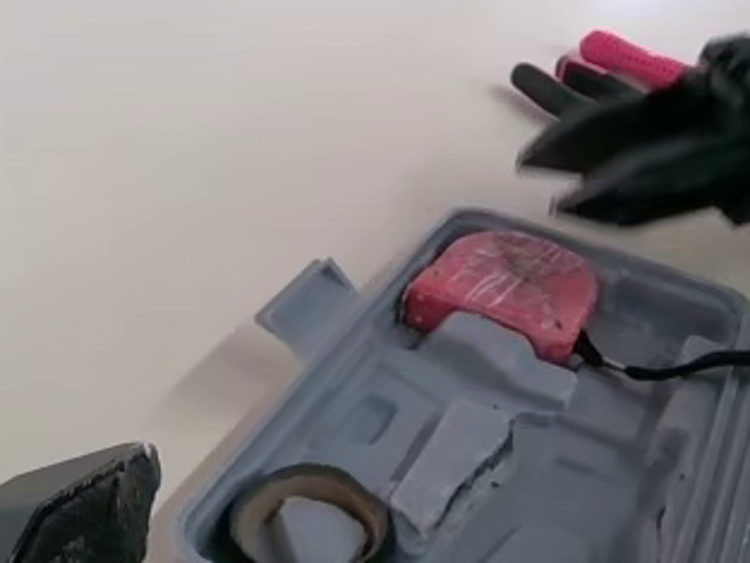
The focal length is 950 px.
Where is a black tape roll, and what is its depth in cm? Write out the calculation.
Pixel: (310, 480)
Edge pixels: (225, 520), (392, 538)
Apparent size = sqrt((392 - 225)^2 + (538 - 520)^2) = 168 px
Actual size: about 4.1 cm
Distance = focal length * actual size / apparent size = 950 * 4.1 / 168 = 23.2 cm
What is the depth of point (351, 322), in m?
0.29
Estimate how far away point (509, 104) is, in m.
0.47
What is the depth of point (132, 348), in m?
0.30
